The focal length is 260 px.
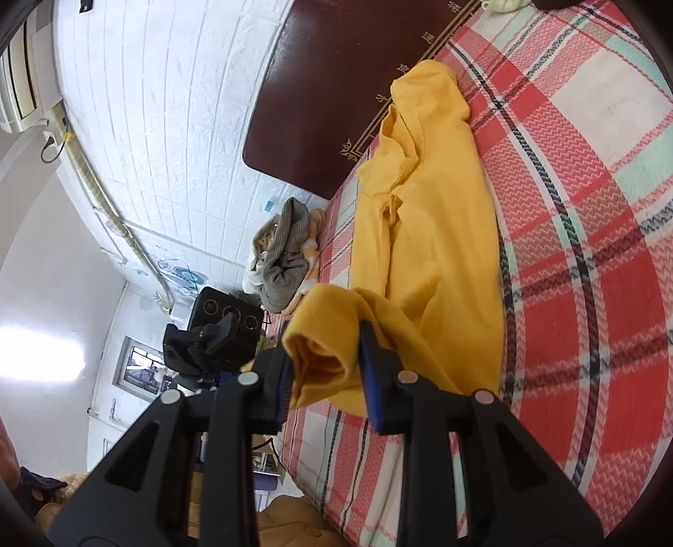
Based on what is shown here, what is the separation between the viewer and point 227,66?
35.8 centimetres

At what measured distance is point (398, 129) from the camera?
0.255 meters

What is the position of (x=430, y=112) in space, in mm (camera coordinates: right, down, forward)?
(103, -160, 218)

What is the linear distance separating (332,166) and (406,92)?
31.6 cm

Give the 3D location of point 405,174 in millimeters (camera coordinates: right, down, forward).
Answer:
(77, -97, 249)

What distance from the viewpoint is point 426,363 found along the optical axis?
12.2 cm

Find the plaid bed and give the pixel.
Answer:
(589, 295)

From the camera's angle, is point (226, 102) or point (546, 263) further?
point (226, 102)

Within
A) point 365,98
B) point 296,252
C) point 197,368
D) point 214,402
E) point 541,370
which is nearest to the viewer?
point 214,402

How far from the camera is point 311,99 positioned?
1.306 feet

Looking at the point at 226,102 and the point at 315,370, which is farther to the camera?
the point at 226,102

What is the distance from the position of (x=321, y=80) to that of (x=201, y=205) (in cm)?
60.7

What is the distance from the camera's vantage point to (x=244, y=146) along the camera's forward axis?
1.709 feet

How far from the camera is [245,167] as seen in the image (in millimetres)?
604

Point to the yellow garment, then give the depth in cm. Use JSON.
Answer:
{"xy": [438, 236], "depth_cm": 18.3}

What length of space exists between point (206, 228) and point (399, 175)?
0.847 meters

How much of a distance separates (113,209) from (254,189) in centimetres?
89.4

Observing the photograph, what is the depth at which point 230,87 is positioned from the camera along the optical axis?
1.318 feet

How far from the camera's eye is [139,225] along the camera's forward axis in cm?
99.7
